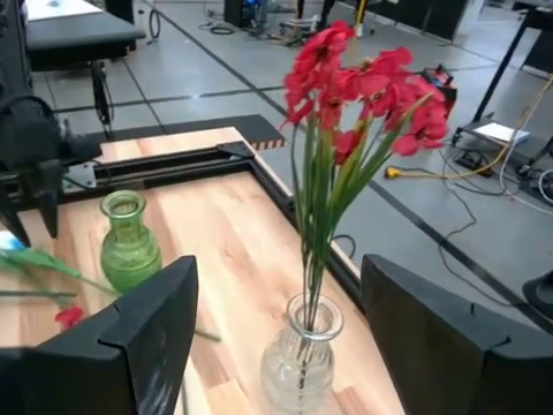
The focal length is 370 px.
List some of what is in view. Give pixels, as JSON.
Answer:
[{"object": "clear vase", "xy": [304, 345]}]

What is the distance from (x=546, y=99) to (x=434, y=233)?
2.591 m

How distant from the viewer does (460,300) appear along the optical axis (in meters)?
0.079

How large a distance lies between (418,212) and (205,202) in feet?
6.247

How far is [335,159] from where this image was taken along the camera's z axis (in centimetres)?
27.6

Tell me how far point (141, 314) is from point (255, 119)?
10.041 feet

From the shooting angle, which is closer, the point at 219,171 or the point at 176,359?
the point at 176,359

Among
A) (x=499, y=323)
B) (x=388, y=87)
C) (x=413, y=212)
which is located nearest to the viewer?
(x=499, y=323)

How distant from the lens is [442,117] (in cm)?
24.0

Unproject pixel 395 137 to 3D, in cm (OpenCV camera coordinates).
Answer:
(7.3, -4.3, 23.7)

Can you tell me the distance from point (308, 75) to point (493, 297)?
1894 millimetres

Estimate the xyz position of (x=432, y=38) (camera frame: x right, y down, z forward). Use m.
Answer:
(2.195, -2.393, 5.450)

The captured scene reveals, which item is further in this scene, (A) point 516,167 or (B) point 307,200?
(A) point 516,167

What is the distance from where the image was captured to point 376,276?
9.7 cm

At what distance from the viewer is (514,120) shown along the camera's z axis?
3.260 m

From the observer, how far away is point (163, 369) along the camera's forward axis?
0.238 ft

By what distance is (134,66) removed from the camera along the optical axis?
3661 mm

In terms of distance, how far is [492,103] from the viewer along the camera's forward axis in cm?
353.0
